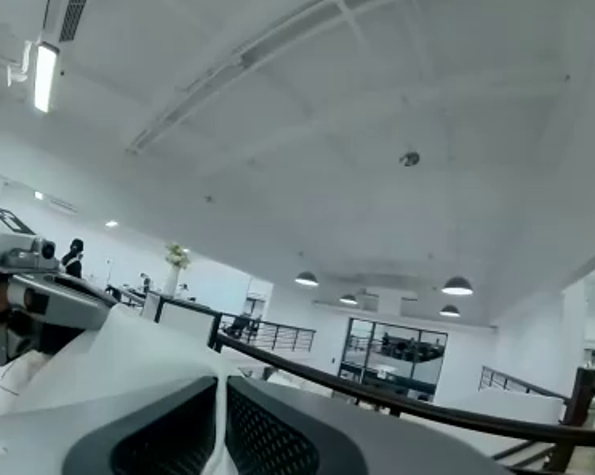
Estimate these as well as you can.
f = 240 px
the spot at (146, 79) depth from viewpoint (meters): 2.1
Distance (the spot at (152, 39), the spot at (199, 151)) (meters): 2.1
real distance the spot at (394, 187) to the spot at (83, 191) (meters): 5.1
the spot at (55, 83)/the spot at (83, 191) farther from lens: spot at (83, 191)
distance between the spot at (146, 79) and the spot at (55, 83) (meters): 1.4
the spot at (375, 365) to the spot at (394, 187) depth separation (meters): 3.5
